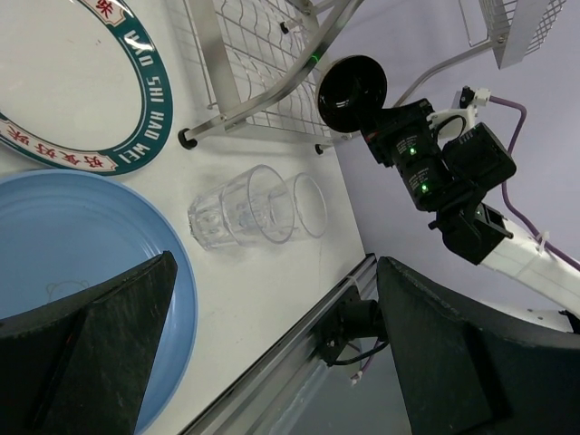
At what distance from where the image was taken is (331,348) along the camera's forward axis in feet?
1.836

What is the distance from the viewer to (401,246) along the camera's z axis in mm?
850

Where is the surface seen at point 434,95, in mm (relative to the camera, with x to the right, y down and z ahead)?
(313, -266, 756)

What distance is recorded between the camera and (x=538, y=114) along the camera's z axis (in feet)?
2.231

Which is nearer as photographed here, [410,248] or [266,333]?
[266,333]

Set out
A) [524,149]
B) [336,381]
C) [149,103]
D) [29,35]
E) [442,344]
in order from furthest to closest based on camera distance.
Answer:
1. [524,149]
2. [336,381]
3. [149,103]
4. [29,35]
5. [442,344]

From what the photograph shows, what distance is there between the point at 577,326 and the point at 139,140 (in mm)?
604

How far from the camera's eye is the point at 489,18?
0.560 meters

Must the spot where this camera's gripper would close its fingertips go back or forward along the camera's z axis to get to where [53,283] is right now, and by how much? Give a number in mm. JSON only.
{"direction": "forward", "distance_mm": 99}

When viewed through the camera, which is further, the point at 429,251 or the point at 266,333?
the point at 429,251

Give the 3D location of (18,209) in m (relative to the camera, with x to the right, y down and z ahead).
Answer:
(-0.183, -0.007, 0.238)

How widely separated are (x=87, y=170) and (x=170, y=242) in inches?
3.61

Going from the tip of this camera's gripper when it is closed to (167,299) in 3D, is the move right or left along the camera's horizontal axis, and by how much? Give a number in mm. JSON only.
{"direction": "left", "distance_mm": 43}

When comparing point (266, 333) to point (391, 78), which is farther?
point (391, 78)

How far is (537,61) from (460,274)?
0.453 m

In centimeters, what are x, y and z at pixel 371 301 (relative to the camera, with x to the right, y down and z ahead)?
(13.9, 13.8, 59.9)

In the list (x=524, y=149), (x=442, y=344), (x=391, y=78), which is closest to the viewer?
(x=442, y=344)

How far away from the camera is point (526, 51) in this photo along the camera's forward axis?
486mm

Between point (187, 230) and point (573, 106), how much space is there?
73.2 centimetres

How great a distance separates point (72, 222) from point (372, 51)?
0.741m

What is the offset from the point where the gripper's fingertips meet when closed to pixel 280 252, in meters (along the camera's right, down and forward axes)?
(-0.006, 0.030, 0.374)

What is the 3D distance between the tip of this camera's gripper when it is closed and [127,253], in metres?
0.201

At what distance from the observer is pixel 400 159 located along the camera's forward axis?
0.479m

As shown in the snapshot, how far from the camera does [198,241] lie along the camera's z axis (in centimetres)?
38.5

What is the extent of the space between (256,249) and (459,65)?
58.6cm

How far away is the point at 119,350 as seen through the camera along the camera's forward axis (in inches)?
4.03

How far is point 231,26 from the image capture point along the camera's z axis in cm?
53.1
